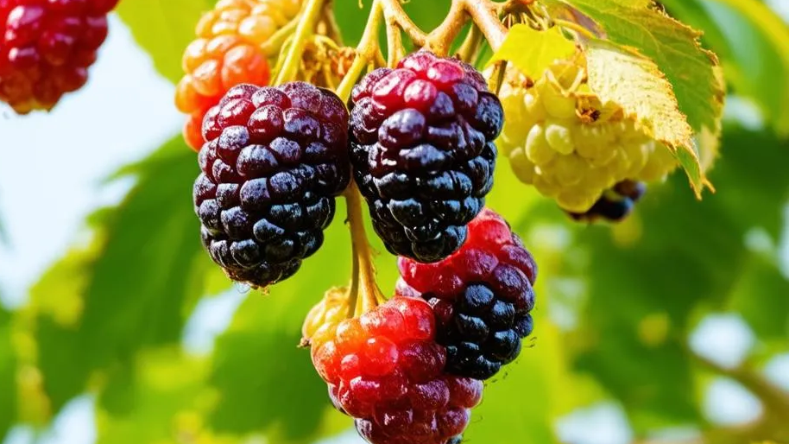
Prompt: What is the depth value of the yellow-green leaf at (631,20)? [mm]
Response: 215 mm

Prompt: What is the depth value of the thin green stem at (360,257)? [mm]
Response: 218 mm

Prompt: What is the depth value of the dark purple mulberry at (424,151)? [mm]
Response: 198 mm

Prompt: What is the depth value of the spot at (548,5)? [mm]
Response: 212 mm

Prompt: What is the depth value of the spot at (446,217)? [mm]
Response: 199 mm

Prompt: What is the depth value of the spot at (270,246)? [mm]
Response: 207 mm

